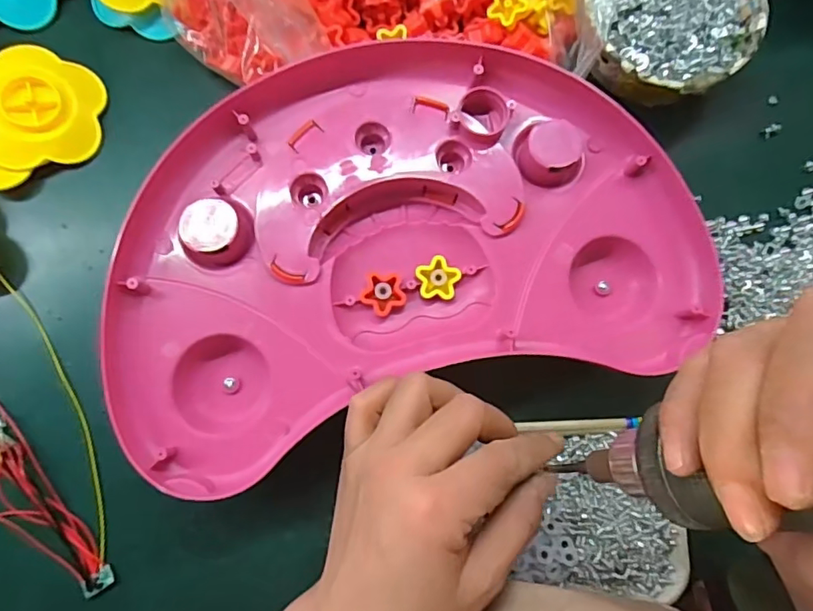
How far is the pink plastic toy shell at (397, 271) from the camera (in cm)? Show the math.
Opposite edges: (99, 365), (695, 200)
Actual size ~ 37.4 cm
Size in pixels = sqrt((695 - 99)**2 + (365 - 200)**2) = 618 px
Focal length ~ 530 px
Distance = focal length * actual size / size in pixels = 530 * 37.4 / 618 = 32.1 cm
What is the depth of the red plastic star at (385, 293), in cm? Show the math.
Opposite edges: (359, 296), (406, 296)
Actual size ~ 2.8 cm
Size in pixels = 406 - 359 = 47 px
Distance = focal length * actual size / size in pixels = 530 * 2.8 / 47 = 31.6 cm
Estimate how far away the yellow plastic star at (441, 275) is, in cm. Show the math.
Opposite edges: (415, 276), (462, 276)
Actual size ~ 2.8 cm
Size in pixels = 462 - 415 = 47 px
Distance = focal length * actual size / size in pixels = 530 * 2.8 / 47 = 31.6 cm
